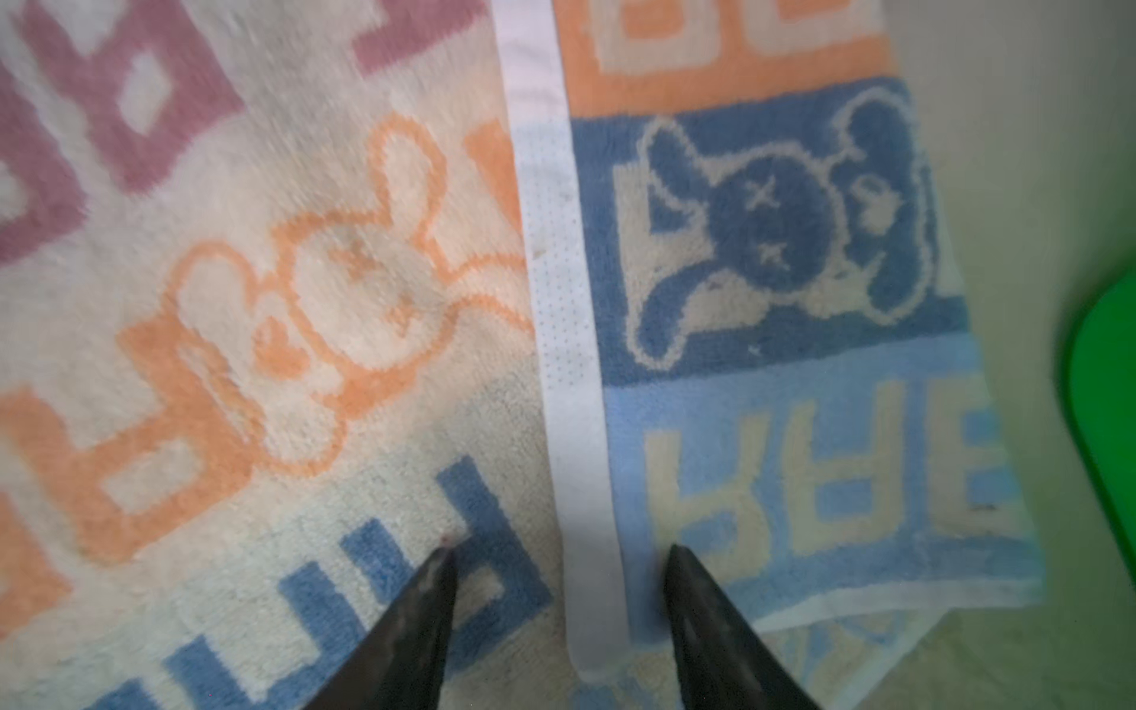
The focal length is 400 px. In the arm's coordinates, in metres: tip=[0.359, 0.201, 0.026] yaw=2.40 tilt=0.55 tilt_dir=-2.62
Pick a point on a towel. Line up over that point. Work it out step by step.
Towel: at (270, 380)
Going straight down, the gripper lands at: (550, 559)
Error right in the picture ≈ -0.065 m
Error up in the picture ≈ 0.044 m
Picture right, in the arm's axes = (cos(yaw), sin(yaw)) = (cos(2.40), sin(2.40)) = (-0.737, 0.675)
Picture up, in the arm's axes = (-sin(yaw), cos(yaw)) = (-0.675, -0.737)
Move = error right × picture right + error up × picture up = -0.065 × (-0.737, 0.675) + 0.044 × (-0.675, -0.737) = (0.018, -0.076) m
Goal = tip + move = (0.359, 0.201) + (0.018, -0.076) = (0.377, 0.125) m
Length of the move = √(0.018² + (-0.076)²) = 0.078 m
Lined up to begin with (within 0.02 m)? 0.078 ≥ 0.02, so no
